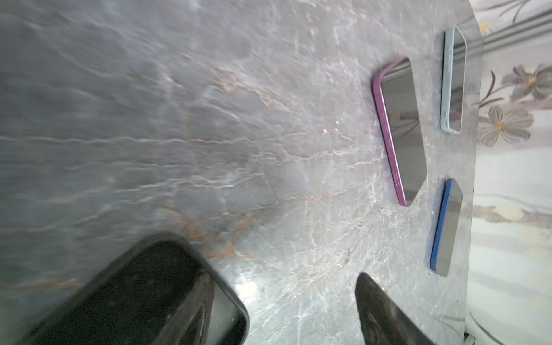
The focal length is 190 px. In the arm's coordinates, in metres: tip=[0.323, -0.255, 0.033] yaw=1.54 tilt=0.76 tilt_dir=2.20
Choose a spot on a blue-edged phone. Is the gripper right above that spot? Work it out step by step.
Blue-edged phone: at (449, 214)
Where the gripper would land: (253, 260)
Error right in the image ≈ 0.357 m
Error up in the image ≈ -0.026 m (measured in the arm's xy plane; from this camera angle, the point appears above the landing spot)
Image right, in the arm's axes = (cos(yaw), sin(yaw)) = (cos(1.54), sin(1.54)) = (0.031, 1.000)
Image up, in the arm's axes = (-sin(yaw), cos(yaw)) = (-1.000, 0.031)
Move = error right × image right + error up × image up = 0.357 × (0.031, 1.000) + (-0.026) × (-1.000, 0.031) = (0.037, 0.356) m
New position = tip + move = (0.323, -0.255) + (0.037, 0.356) = (0.360, 0.101) m
Length of the move = √(0.037² + 0.356²) = 0.358 m
Lined up (within 0.02 m)? 0.358 ≥ 0.02, so no
